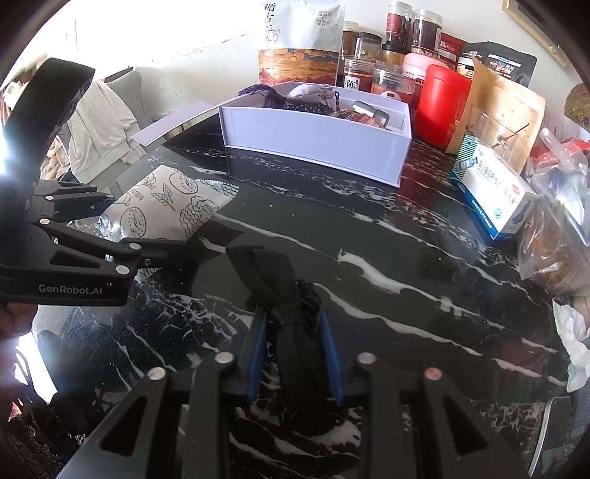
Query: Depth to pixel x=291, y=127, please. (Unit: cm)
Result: 21.8 cm.
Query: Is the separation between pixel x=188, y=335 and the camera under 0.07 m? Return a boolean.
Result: False
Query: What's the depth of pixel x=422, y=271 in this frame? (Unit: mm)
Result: 154 mm.
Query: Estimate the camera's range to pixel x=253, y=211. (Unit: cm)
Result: 19.0 cm.
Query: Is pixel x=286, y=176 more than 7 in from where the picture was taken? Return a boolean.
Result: True
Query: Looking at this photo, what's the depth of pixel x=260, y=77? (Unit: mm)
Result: 395 mm.
